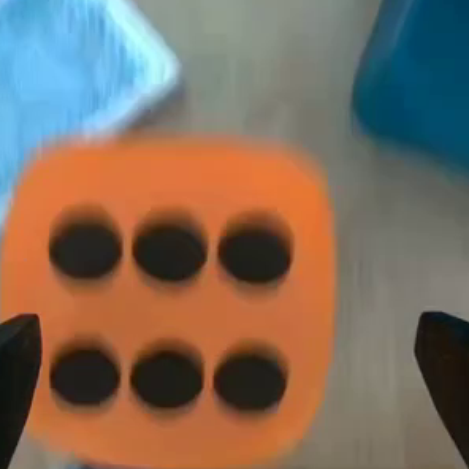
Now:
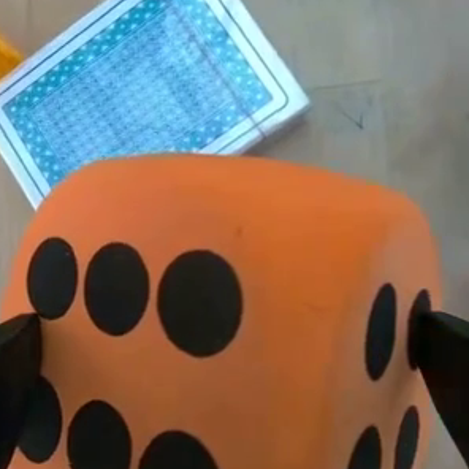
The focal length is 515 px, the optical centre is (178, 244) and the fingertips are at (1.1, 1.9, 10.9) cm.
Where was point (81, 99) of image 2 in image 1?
out of view
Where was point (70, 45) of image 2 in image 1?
out of view
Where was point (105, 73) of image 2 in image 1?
out of view
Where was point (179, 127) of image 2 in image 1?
[67, 98]
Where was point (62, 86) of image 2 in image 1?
out of view
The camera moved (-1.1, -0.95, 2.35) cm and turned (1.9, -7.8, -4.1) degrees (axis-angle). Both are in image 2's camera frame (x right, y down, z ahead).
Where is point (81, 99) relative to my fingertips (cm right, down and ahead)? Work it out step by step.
Match in image 1: out of view, so can't triangulate
Depth by eye ≈ 14.8 cm
Right of the camera = (x - centre x) × depth / focal length = (81 - 178) × 14.8 / 515 = -2.8 cm
Down from the camera = (y - centre y) × depth / focal length = (99 - 244) × 14.8 / 515 = -4.2 cm
From the fingertips = (right, down, depth) - fingertips = (-2.8, -4.2, 14.8) - (1.1, 1.9, 10.9) = (-3.9, -6.1, 3.9) cm
Between the fingers? no
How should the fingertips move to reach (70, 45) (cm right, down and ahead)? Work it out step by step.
Match in image 1: out of view, so can't triangulate
Depth by eye ≈ 14.7 cm
Right of the camera = (x - centre x) × depth / focal length = (70 - 178) × 14.7 / 515 = -3.1 cm
Down from the camera = (y - centre y) × depth / focal length = (45 - 244) × 14.7 / 515 = -5.7 cm
From the fingertips = (right, down, depth) - fingertips = (-3.1, -5.7, 14.7) - (1.1, 1.9, 10.9) = (-4.2, -7.6, 3.8) cm
Between the fingers? no
